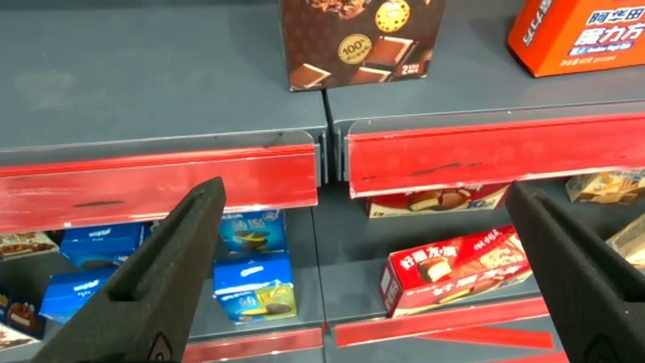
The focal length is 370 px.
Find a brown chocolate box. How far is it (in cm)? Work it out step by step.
Pixel: (357, 41)
Opposite edges: (284, 45), (434, 45)
Span in pixels = 434 - 284 = 150 px
Physical span ≈ 8.5 cm
Depth = focal length · physical span / span in pixels = 370 · 8.5 / 150 = 21.0 cm
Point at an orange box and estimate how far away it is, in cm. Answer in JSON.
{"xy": [572, 35], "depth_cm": 20.9}
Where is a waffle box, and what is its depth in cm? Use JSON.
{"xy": [445, 271], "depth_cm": 45.7}
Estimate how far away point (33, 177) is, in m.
0.188
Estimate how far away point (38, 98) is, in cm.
21.6
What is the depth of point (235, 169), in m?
0.201
